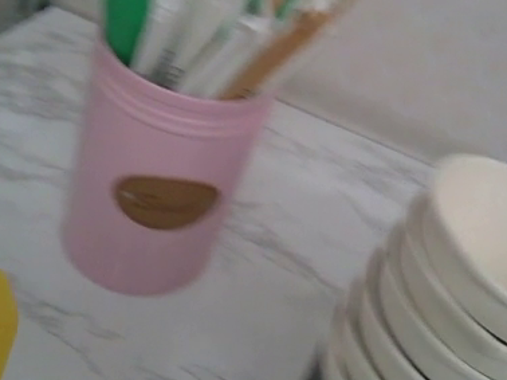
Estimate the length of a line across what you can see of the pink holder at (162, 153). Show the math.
Physical span ~ 9.1 cm
Edges: (78, 155), (228, 206)
Span in the image = sqrt((228 - 78)**2 + (206 - 155)**2) = 158 px
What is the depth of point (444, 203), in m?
0.183
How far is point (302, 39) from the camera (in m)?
0.231
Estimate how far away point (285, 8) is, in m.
0.275
